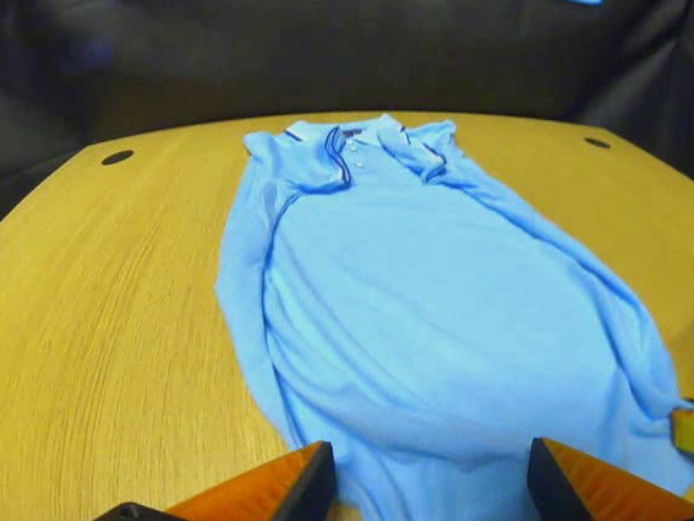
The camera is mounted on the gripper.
1. Judge whether the light blue polo shirt located at (413, 307) lies more than 50 centimeters away from the camera.
Options: Yes | No
No
2. What's the camera's distance to the spot at (372, 476)?
Options: 32.1 centimeters | 14.2 centimeters | 9.5 centimeters | 21.4 centimeters
14.2 centimeters
3. Taking depth into account, what's the distance between the light blue polo shirt located at (413, 307) and the spot at (251, 228)?
Options: 72.4 centimeters | 32.9 centimeters | 15.0 centimeters
15.0 centimeters
